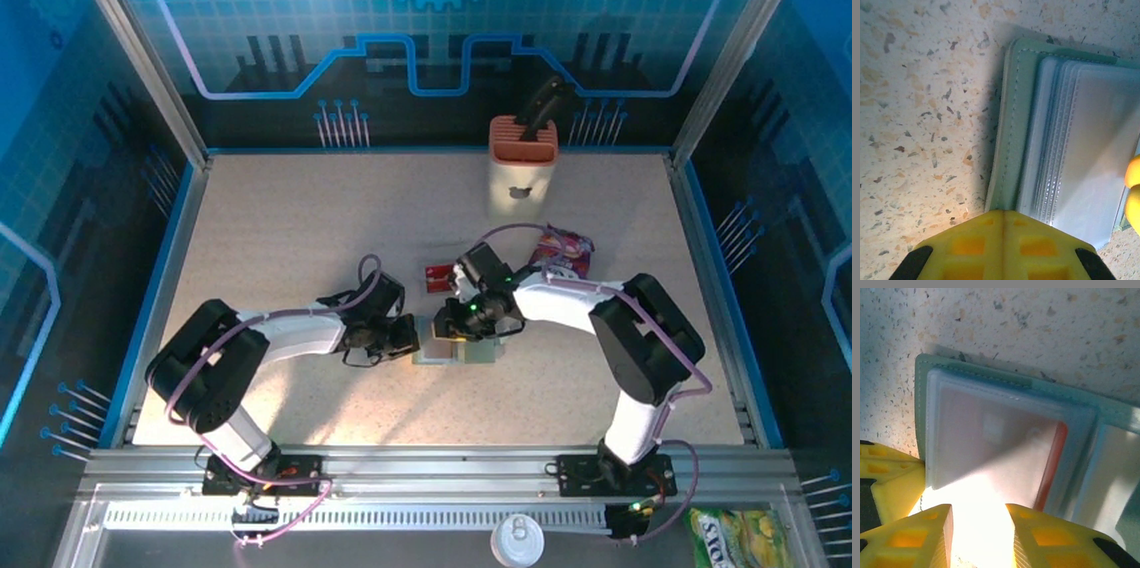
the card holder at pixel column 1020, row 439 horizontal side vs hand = right
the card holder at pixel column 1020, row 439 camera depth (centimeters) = 8.7
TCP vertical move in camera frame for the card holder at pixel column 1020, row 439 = up
